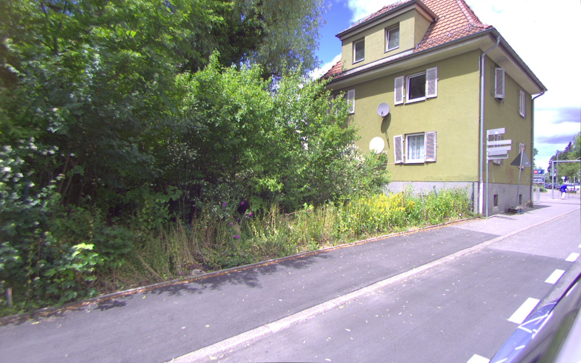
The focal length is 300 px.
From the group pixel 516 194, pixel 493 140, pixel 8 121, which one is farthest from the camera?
pixel 516 194

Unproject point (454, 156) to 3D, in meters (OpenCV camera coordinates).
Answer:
(7.02, -0.86, 12.58)

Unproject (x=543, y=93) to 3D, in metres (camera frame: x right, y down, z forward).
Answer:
(14.92, -4.72, 17.45)

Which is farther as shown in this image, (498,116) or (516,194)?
(516,194)

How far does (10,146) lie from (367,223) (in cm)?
694

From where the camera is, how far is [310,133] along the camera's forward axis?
8.70m

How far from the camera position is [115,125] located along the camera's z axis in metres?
4.27

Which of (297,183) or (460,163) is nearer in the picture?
(297,183)

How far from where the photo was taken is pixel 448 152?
12.7m

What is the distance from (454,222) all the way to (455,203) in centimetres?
143

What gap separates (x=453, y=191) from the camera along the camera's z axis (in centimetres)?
1180

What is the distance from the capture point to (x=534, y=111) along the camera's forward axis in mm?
17661

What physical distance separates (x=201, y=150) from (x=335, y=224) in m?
3.44

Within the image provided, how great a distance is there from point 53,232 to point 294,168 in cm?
537

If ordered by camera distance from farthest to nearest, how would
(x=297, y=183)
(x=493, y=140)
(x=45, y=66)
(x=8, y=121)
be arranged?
1. (x=493, y=140)
2. (x=297, y=183)
3. (x=8, y=121)
4. (x=45, y=66)

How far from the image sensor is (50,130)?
3.44 meters

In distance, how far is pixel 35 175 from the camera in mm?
3663

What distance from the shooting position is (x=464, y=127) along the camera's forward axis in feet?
40.4

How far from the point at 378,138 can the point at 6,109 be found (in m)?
13.8

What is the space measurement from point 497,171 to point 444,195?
4.33m

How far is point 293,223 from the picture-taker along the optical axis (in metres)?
6.54

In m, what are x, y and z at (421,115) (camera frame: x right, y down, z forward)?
(6.12, -2.73, 13.68)
